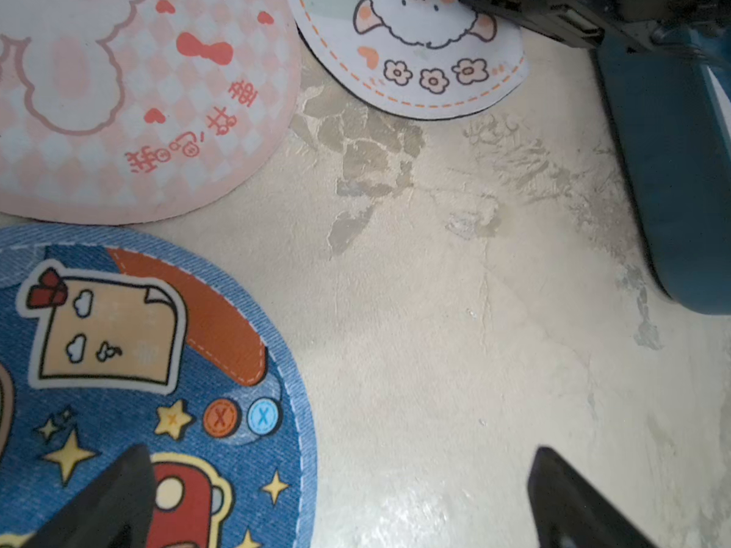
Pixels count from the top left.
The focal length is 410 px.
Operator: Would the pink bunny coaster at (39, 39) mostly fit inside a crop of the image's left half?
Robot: yes
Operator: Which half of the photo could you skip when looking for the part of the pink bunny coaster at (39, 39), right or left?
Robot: right
